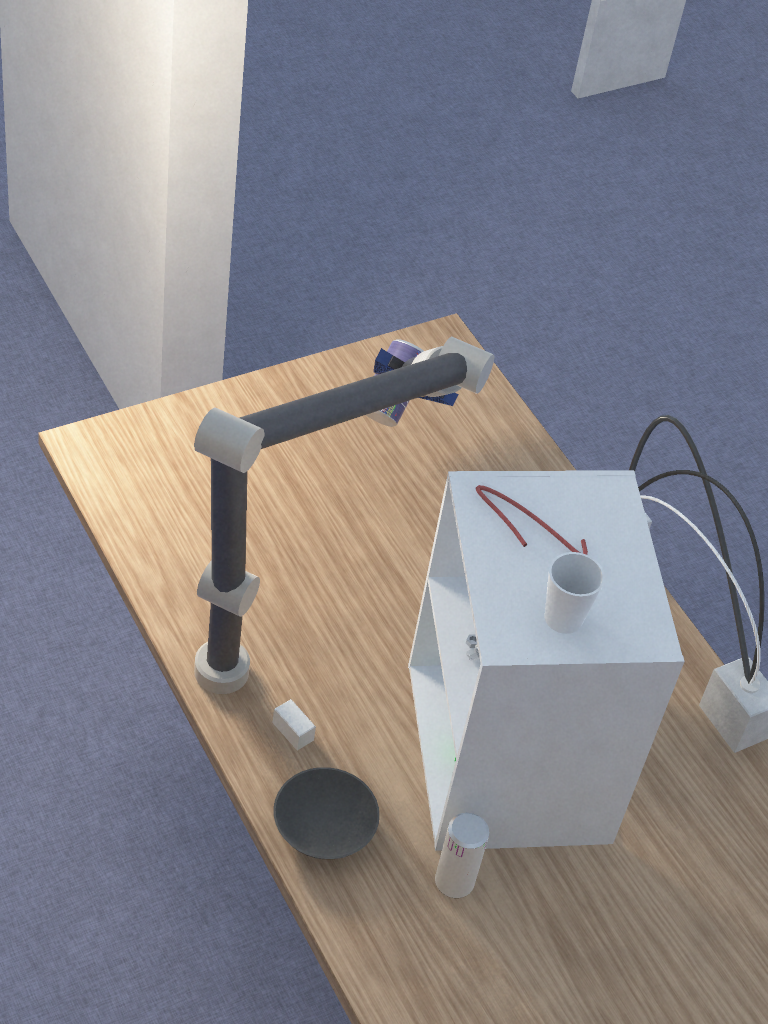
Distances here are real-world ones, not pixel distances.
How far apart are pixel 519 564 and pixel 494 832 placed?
0.406m

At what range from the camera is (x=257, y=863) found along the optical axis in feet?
11.061

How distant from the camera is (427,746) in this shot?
260.2cm

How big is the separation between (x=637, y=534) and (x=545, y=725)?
0.886 feet

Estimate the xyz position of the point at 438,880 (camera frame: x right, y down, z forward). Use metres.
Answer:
(0.072, 0.484, 2.451)

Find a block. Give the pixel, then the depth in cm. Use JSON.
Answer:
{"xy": [294, 724], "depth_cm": 256.8}

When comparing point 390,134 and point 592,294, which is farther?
point 390,134

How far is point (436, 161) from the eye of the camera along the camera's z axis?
477.1 cm

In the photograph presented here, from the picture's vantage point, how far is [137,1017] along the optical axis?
10.338 feet

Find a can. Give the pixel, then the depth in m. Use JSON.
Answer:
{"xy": [461, 855], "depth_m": 2.375}

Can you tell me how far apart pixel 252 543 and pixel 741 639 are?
74.0cm

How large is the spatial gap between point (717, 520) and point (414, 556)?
18.34 inches

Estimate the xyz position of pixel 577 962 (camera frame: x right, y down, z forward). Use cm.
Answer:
(25.1, 58.4, 241.8)

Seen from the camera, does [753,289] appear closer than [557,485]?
No

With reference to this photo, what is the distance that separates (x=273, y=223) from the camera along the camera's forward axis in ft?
14.894

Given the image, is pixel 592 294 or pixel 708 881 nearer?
pixel 708 881

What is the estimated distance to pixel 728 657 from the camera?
12.498ft

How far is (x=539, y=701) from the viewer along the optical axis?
2.261 metres

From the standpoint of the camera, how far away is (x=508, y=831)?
2.487 meters
